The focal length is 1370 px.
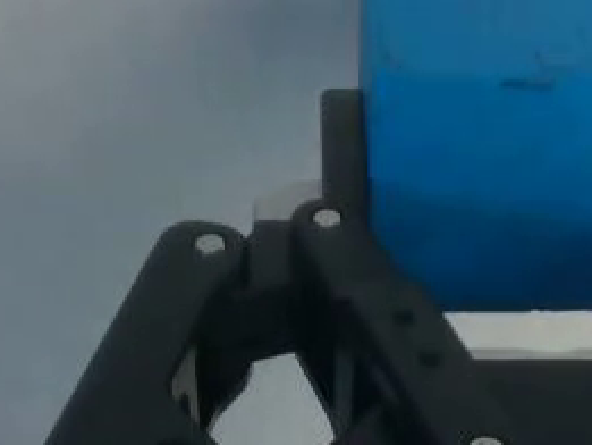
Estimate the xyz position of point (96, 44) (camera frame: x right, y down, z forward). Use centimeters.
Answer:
(-4.9, -4.4, 35.0)

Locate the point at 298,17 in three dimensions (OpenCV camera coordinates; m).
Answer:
(0.001, -0.050, 0.343)

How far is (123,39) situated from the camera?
349mm

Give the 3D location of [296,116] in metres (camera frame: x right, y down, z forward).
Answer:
(0.000, -0.027, 0.361)

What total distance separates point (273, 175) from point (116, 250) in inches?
2.02

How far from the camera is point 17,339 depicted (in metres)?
0.410

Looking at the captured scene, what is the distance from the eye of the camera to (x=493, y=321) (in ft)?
1.333

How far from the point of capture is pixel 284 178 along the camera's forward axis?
1.221 ft

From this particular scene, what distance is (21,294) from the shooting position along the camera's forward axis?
0.399 metres

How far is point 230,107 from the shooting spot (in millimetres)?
360

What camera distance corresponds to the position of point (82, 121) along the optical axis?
1.192 ft

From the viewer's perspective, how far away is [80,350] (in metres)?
0.412

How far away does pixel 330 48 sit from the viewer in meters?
0.348
